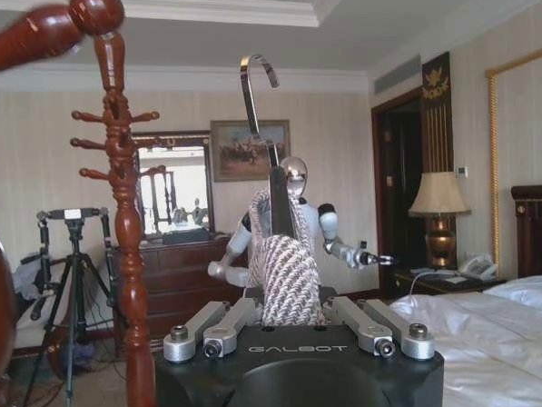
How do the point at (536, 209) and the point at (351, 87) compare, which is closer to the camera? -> point at (536, 209)
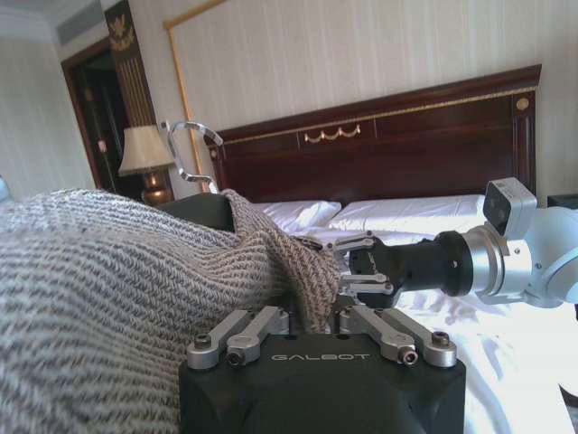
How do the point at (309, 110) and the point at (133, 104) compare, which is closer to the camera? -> point at (309, 110)
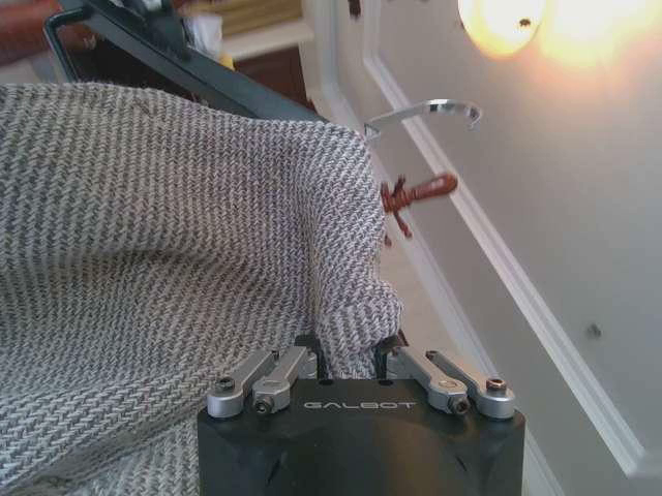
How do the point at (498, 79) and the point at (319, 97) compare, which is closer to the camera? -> point at (498, 79)
